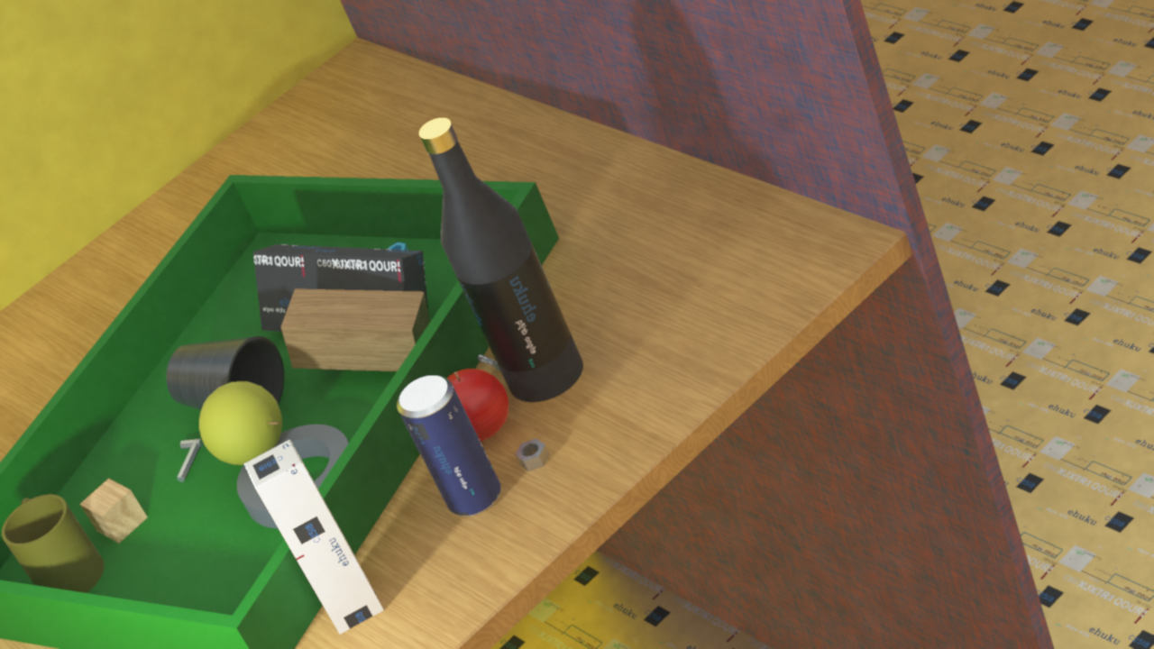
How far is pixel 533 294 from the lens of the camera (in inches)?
83.81

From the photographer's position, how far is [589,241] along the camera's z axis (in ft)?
7.76

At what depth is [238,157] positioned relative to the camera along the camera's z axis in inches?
107.27

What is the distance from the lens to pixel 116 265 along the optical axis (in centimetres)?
263.1

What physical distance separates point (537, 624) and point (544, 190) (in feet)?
3.39

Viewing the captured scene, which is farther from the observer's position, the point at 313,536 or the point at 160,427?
the point at 160,427

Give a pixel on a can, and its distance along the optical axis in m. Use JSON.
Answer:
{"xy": [449, 445], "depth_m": 2.046}

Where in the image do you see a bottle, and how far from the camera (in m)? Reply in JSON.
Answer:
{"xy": [501, 276], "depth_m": 2.102}

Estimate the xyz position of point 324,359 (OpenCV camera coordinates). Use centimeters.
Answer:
(-24.9, 3.4, 227.6)

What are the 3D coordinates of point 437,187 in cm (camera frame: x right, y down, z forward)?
(-14.4, -14.1, 239.4)

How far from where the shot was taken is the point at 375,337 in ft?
7.36

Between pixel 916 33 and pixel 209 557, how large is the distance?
2.31 metres

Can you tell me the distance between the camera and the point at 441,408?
6.639 ft

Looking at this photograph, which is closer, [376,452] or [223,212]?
[376,452]

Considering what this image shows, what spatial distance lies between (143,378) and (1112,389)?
149.9 cm

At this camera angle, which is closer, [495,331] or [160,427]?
[495,331]

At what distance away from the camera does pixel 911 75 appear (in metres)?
4.05

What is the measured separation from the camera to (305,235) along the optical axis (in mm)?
2543

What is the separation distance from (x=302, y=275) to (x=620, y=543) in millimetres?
1075
